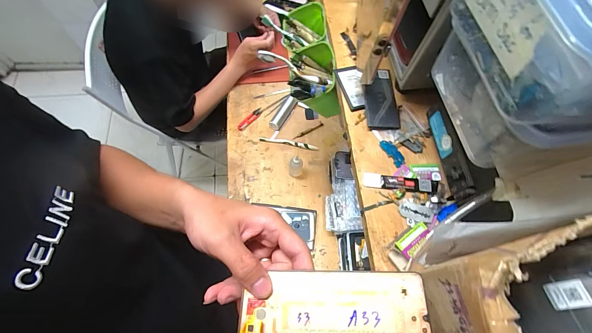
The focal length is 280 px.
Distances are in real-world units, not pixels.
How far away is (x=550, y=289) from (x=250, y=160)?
678 mm

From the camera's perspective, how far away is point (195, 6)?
1010 millimetres

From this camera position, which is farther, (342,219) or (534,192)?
(342,219)

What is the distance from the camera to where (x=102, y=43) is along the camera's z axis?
79.7 centimetres

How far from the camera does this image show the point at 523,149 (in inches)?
10.01

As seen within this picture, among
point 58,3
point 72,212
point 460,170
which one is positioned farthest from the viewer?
point 58,3

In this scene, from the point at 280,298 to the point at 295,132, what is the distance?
64.6 cm

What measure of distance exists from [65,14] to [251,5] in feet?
2.88

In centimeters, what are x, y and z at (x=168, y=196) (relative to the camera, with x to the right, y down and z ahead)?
(-13.5, 3.2, 29.9)

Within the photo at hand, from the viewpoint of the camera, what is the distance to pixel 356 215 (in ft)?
2.06

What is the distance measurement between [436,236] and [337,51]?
1.095 ft

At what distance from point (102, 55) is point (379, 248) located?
913mm

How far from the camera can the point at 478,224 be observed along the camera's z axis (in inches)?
10.90

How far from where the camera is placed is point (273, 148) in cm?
82.8

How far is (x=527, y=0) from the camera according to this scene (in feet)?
0.58

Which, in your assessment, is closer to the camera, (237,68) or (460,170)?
(460,170)

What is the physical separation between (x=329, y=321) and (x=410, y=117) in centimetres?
30.9

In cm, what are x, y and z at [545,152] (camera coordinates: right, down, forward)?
(24.2, -1.4, 27.4)

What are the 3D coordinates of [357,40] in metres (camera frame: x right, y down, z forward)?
(0.105, -0.215, 0.480)

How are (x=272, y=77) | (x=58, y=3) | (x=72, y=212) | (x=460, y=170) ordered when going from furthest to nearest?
(x=58, y=3) → (x=272, y=77) → (x=460, y=170) → (x=72, y=212)

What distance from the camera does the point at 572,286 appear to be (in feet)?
0.73

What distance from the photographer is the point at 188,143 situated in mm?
1102

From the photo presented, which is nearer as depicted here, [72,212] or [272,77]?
[72,212]
